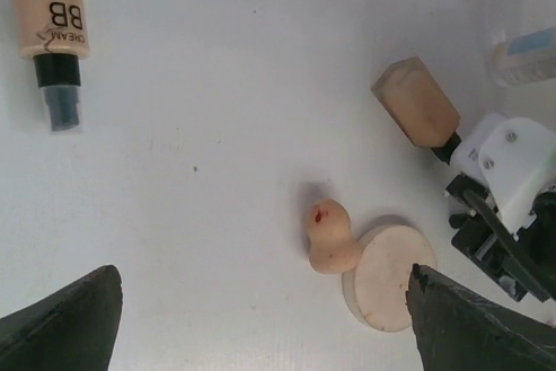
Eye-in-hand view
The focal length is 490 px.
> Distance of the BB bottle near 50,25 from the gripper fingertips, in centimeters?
19.4 centimeters in a straight line.
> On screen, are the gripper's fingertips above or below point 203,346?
The gripper's fingertips appear above point 203,346 in the camera image.
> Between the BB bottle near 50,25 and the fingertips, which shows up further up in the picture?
In the picture, the BB bottle near 50,25 appears further up.
